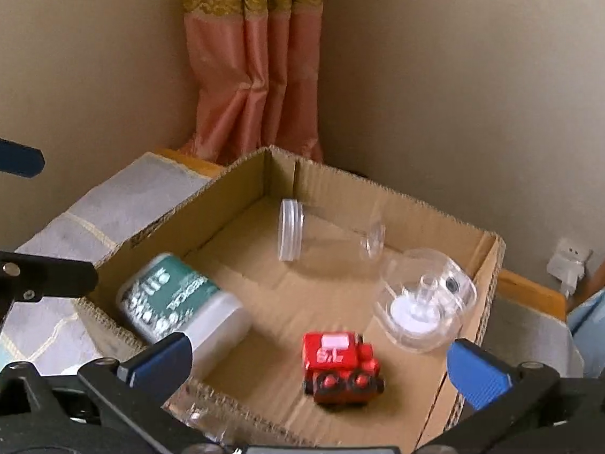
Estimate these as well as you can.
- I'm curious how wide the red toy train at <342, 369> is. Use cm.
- 5.2 cm
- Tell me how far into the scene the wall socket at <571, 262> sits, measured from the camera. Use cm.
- 80.6 cm
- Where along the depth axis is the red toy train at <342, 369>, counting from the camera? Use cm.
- 25.9 cm
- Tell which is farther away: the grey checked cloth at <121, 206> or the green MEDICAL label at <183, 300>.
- the grey checked cloth
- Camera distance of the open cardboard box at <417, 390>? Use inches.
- 11.2 in
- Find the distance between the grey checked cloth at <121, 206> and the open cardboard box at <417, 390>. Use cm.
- 36.4 cm
